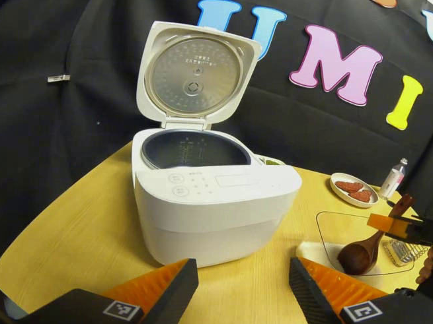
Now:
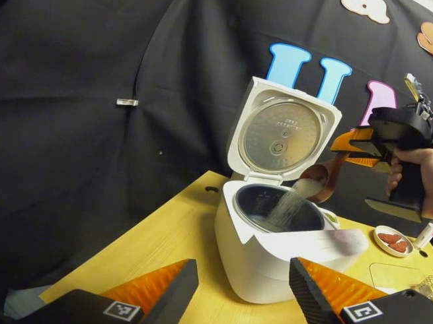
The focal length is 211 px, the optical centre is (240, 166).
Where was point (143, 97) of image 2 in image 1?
[74, 71]
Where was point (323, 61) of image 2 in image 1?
[255, 9]
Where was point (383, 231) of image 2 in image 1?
[341, 179]
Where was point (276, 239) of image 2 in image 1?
[167, 176]
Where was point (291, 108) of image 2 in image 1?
[200, 44]
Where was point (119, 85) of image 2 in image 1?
[51, 63]
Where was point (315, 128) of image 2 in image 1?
[233, 62]
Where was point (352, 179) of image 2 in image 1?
[296, 123]
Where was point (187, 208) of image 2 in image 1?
[114, 170]
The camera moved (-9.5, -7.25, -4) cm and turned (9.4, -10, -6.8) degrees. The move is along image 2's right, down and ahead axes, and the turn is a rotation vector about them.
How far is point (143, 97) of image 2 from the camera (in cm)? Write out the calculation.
Match in image 1: (74, 71)
Lens distortion: too large to triangulate
Depth ≈ 78.8 cm
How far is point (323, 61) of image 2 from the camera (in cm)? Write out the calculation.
Match in image 1: (255, 9)
Lens distortion: too large to triangulate
Depth ≈ 68.8 cm
